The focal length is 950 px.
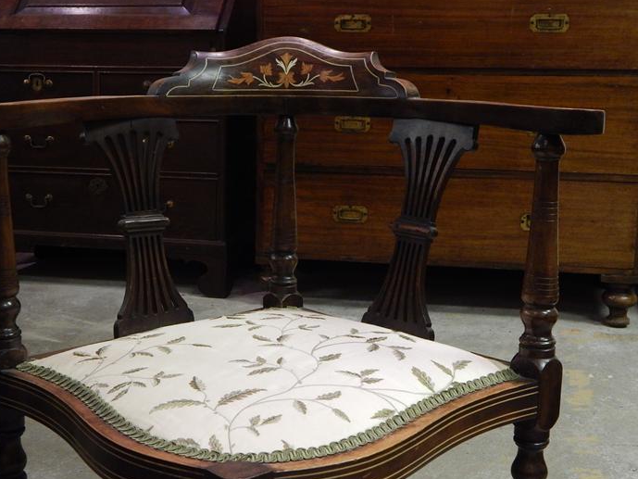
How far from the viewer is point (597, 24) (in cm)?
282

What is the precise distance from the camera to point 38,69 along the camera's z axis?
3182 mm

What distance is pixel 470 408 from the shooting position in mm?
1148

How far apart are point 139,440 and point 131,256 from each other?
0.46m

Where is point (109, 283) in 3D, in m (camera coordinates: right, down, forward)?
(-0.75, 0.16, 3.37)

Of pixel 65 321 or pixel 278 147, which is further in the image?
pixel 65 321

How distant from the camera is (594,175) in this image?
2887 mm

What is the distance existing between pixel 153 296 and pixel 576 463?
98 cm

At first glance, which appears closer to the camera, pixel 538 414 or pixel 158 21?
pixel 538 414

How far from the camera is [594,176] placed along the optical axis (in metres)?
2.89

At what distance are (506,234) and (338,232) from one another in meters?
0.52

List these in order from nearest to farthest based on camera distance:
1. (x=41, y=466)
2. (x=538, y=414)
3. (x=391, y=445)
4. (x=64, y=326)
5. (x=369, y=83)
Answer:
(x=391, y=445) → (x=538, y=414) → (x=369, y=83) → (x=41, y=466) → (x=64, y=326)

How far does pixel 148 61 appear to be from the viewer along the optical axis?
3110 mm

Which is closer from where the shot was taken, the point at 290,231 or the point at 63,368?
the point at 63,368

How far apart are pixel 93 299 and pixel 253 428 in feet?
7.40

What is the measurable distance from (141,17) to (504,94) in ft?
3.92

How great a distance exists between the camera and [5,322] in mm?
1208

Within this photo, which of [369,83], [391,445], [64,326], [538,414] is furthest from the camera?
[64,326]

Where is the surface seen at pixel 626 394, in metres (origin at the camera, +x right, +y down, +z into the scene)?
(0.74, 0.37, 2.33)

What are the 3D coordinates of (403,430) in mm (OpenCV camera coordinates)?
(93, 211, 1055)

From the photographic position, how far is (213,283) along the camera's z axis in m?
3.19

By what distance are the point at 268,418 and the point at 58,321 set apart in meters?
2.00

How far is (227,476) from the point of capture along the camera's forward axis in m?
0.91
